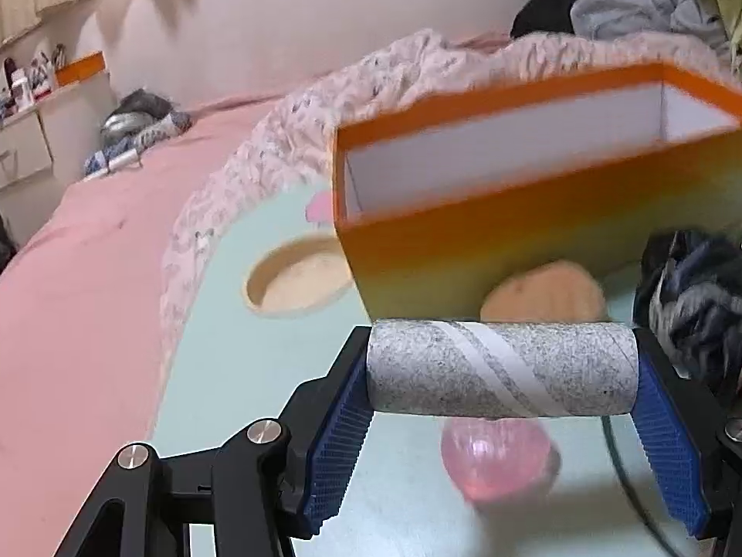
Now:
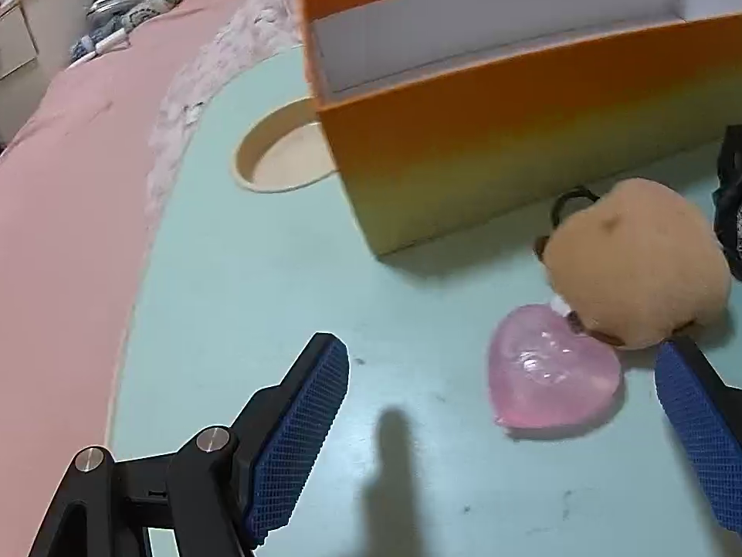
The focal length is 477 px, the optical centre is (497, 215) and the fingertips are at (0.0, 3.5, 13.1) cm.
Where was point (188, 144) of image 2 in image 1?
[204, 271]
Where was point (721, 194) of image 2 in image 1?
[642, 287]
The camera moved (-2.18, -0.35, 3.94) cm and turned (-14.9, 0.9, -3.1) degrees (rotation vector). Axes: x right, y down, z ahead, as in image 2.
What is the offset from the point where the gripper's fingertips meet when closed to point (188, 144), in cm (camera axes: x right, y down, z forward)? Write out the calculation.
Match in image 1: (204, 271)
Lens distortion: too large to triangulate
Depth by eye ≈ 24.4 cm
Right of the camera ≈ -18.9 cm
Down from the camera ≈ -4.3 cm
From the fingertips = (right, down, depth) − fingertips = (-18.9, -4.3, 24.4) − (0.0, 3.5, 13.1) = (-18.9, -7.8, 11.3) cm
Between the fingers? no
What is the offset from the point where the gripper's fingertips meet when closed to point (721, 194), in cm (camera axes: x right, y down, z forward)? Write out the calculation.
Match in image 1: (642, 287)
Lens distortion: too large to triangulate
Depth by eye ≈ 15.7 cm
Right of the camera ≈ 8.0 cm
Down from the camera ≈ -0.7 cm
From the fingertips = (right, down, depth) − fingertips = (8.0, -0.7, 15.7) − (0.0, 3.5, 13.1) = (8.0, -4.2, 2.6) cm
Between the fingers? no
